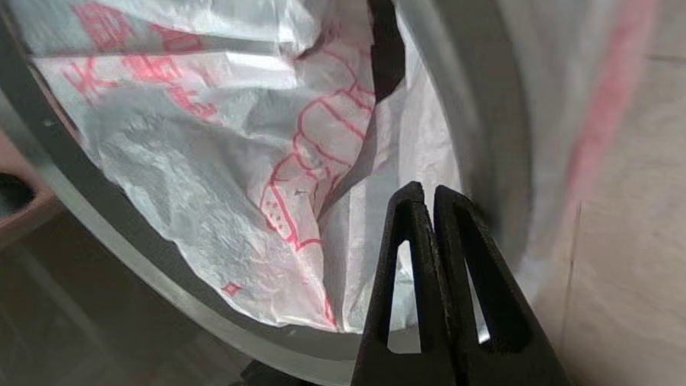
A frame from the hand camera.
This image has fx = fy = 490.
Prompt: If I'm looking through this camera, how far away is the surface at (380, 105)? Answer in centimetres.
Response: 26.2

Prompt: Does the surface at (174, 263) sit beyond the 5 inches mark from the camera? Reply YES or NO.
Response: YES.

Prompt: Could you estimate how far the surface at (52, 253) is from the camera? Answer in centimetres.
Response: 126.2

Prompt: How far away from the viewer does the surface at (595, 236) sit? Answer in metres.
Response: 0.421

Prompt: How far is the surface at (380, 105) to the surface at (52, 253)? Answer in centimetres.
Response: 125.4

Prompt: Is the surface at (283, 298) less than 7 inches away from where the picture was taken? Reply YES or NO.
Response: NO.

